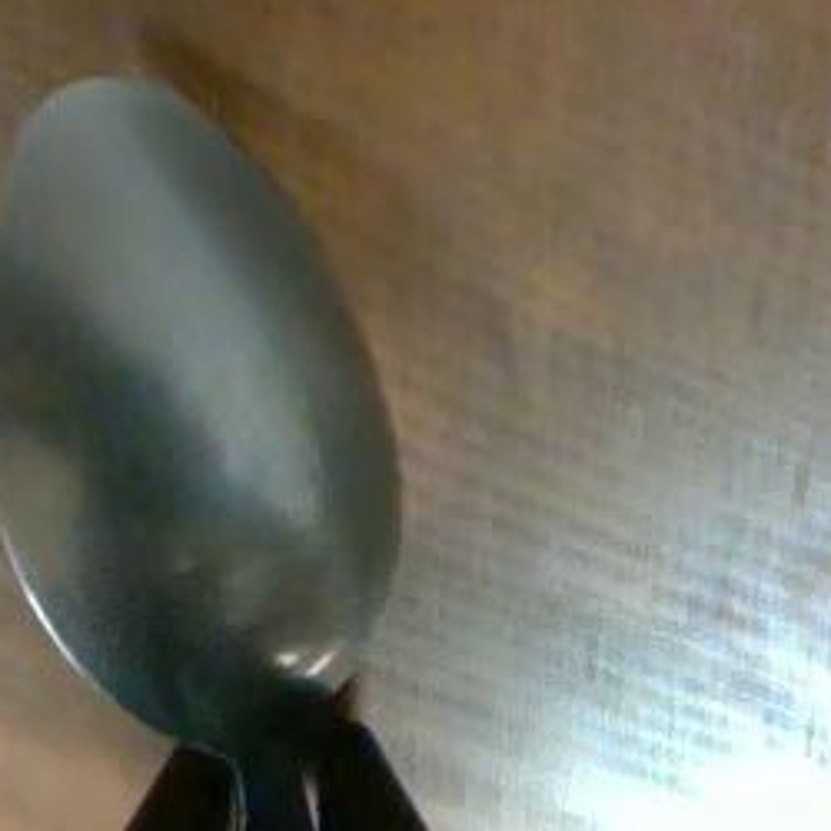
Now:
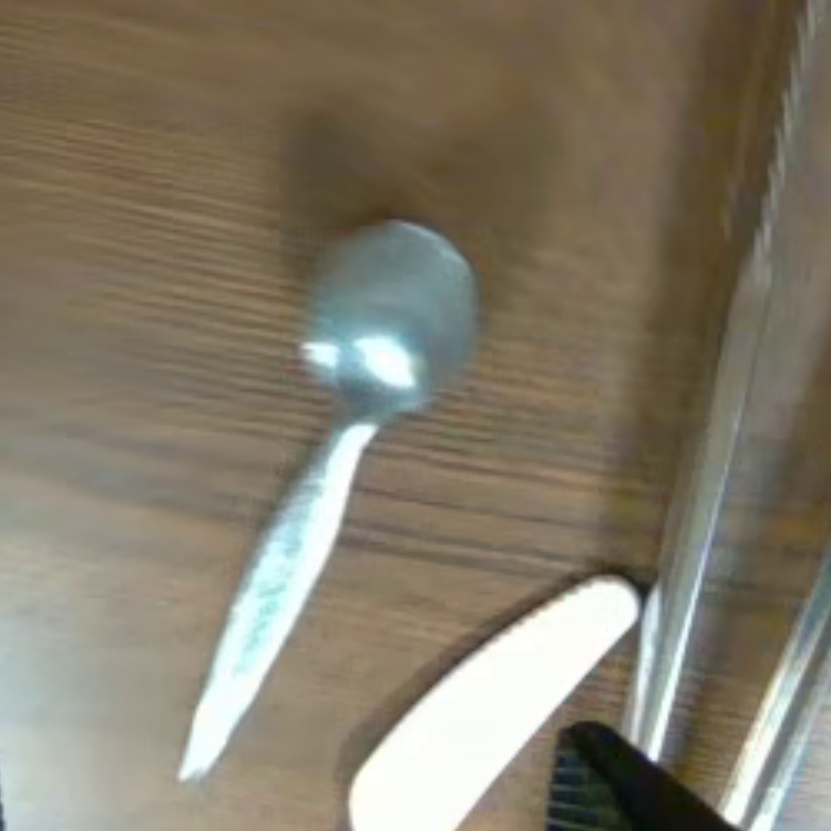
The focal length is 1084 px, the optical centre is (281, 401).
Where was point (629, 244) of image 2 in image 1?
out of view
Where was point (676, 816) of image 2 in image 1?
on the gripper
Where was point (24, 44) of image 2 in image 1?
out of view
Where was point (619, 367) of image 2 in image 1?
out of view
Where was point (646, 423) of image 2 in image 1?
out of view
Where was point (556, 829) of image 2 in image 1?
on the gripper
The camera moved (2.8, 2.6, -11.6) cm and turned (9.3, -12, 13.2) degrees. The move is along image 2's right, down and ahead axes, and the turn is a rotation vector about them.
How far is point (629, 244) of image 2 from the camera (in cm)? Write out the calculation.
Match in image 1: out of view, so can't triangulate
Estimated depth: about 17.9 cm
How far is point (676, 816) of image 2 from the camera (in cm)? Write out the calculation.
Match in image 1: it moves with the camera, so can't triangulate
Estimated depth: about 7.4 cm
